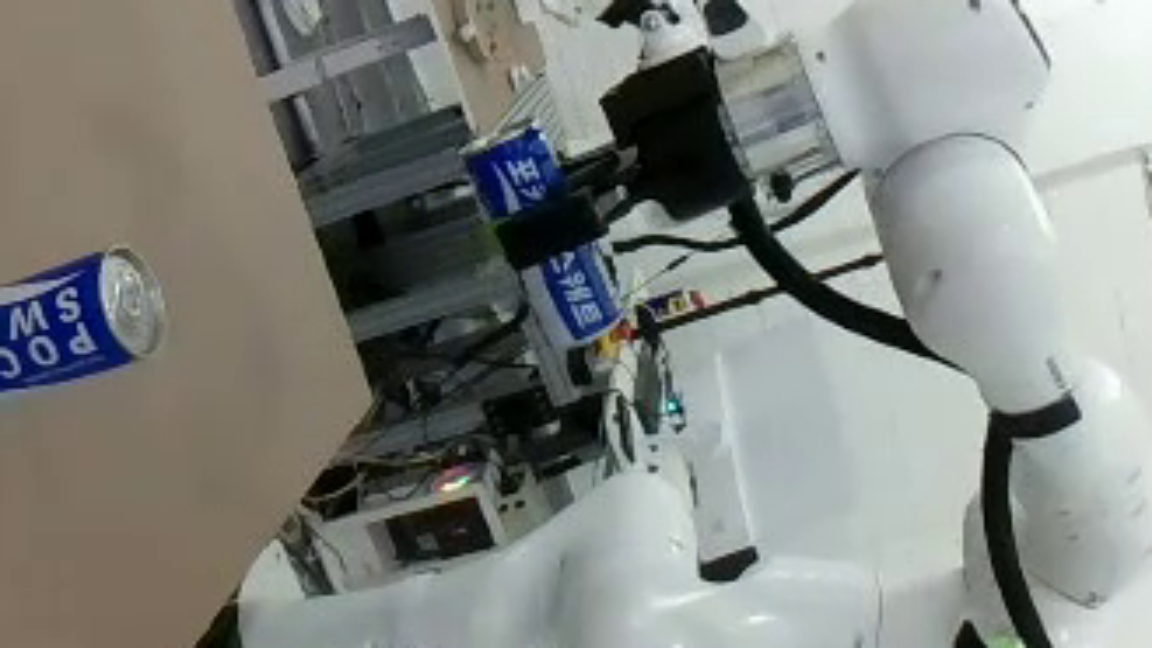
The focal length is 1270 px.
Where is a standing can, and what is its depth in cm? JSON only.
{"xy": [26, 341], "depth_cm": 53.6}
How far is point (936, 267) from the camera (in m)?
0.693
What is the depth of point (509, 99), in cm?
285.1
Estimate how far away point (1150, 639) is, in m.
3.766
